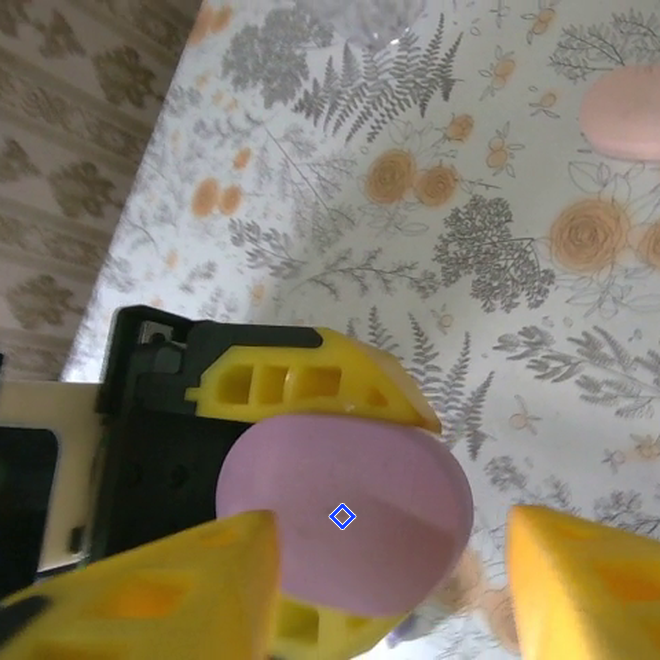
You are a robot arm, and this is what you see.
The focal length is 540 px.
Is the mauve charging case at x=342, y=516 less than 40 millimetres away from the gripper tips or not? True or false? True
